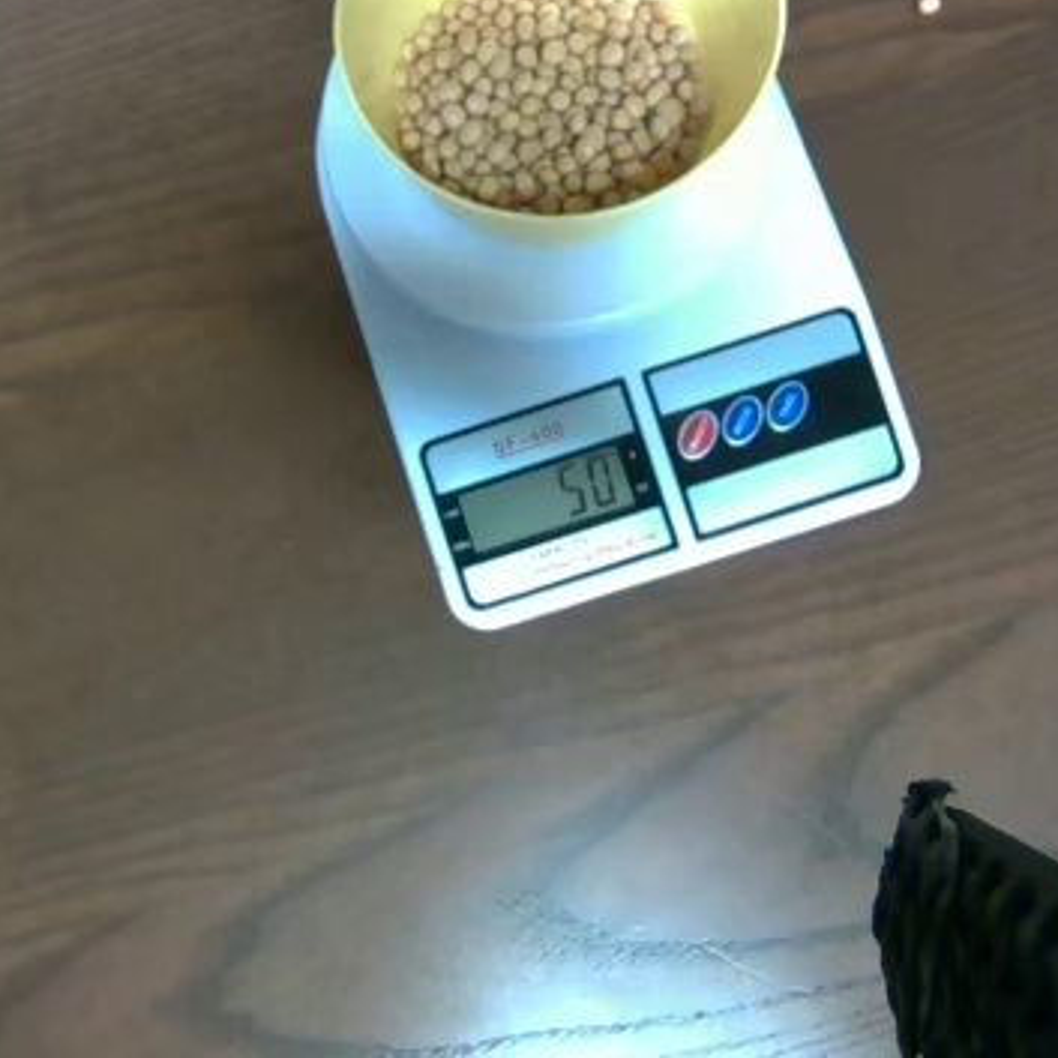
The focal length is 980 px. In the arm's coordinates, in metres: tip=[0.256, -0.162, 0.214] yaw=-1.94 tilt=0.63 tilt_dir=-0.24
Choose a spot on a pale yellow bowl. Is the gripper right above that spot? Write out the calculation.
Pale yellow bowl: pixel (723, 28)
Going straight down, the gripper lands at: (483, 742)
Gap right in the image ≈ 0.070 m
Gap up in the image ≈ 0.204 m
Image right, in the arm's axes = (cos(yaw), sin(yaw)) = (cos(-1.94), sin(-1.94)) = (-0.361, -0.933)
Image up, in the arm's axes = (-sin(yaw), cos(yaw)) = (0.933, -0.361)
Move = gap right × image right + gap up × image up = 0.070 × (-0.361, -0.933) + 0.204 × (0.933, -0.361) = (0.165, -0.139) m
New position = tip + move = (0.256, -0.162) + (0.165, -0.139) = (0.421, -0.301) m
Distance to move = √(0.165² + (-0.139)²) = 0.216 m
Lined up (within 0.02 m)? 0.216 ≥ 0.02, so no
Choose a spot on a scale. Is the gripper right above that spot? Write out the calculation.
Scale: pixel (642, 394)
Going straight down, the gripper lands at: (483, 742)
Gap right in the image ≈ 0.049 m
Gap up in the image ≈ 0.108 m
Image right, in the arm's axes = (cos(yaw), sin(yaw)) = (cos(-1.94), sin(-1.94)) = (-0.361, -0.933)
Image up, in the arm's axes = (-sin(yaw), cos(yaw)) = (0.933, -0.361)
Move = gap right × image right + gap up × image up = 0.049 × (-0.361, -0.933) + 0.108 × (0.933, -0.361) = (0.083, -0.085) m
New position = tip + move = (0.256, -0.162) + (0.083, -0.085) = (0.339, -0.247) m
Distance to move = √(0.083² + (-0.085)²) = 0.119 m
Lined up (within 0.02 m)? 0.119 ≥ 0.02, so no
